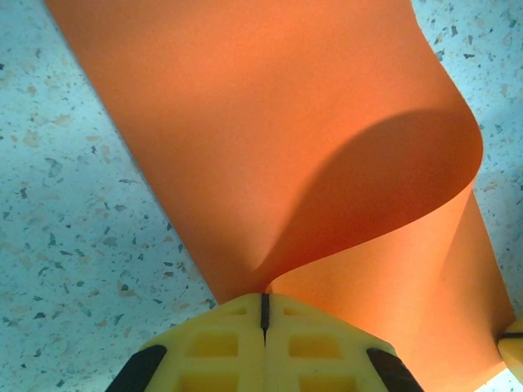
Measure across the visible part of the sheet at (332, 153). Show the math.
Real span ≈ 10.1 cm
Opposite edges: (182, 240), (453, 84)
Apparent span = √((453 − 182)² + (240 − 84)²) = 313 px
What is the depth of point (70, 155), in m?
0.084
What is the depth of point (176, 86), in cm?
8.8
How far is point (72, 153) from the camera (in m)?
0.084
